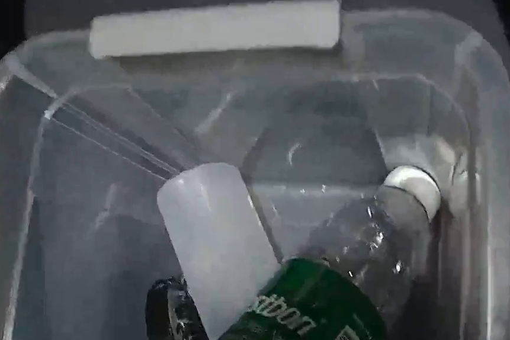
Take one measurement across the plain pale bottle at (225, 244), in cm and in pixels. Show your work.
True span ≈ 5.3 cm
Opposite edges: (179, 264), (264, 228)
Span in the image = √((264 − 179)² + (264 − 228)²) = 92 px
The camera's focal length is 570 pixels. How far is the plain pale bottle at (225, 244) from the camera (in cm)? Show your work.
Distance = focal length × true span / span in the image = 570 × 5.3 / 92 = 32.8 cm
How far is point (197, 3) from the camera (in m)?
0.400
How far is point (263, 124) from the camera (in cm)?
27.2
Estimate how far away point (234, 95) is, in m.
0.247
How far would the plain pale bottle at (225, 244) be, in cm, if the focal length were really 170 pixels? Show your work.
Distance = focal length × true span / span in the image = 170 × 5.3 / 92 = 9.8 cm
